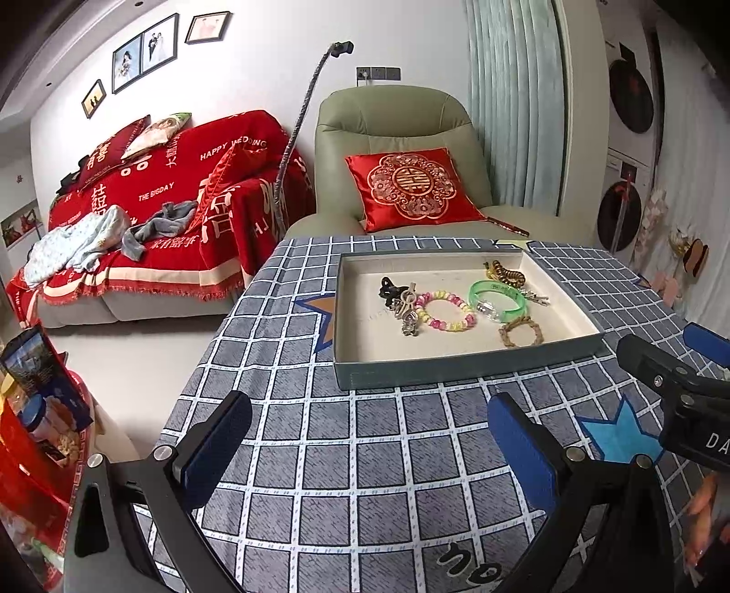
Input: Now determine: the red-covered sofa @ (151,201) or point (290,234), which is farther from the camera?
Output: the red-covered sofa @ (151,201)
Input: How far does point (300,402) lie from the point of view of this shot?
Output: 23.3 cm
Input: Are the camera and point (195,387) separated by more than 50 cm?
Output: no
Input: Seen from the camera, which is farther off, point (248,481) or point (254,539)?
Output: point (248,481)
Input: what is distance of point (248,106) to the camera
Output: 126.0 cm
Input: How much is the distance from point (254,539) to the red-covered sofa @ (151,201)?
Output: 183.6 cm
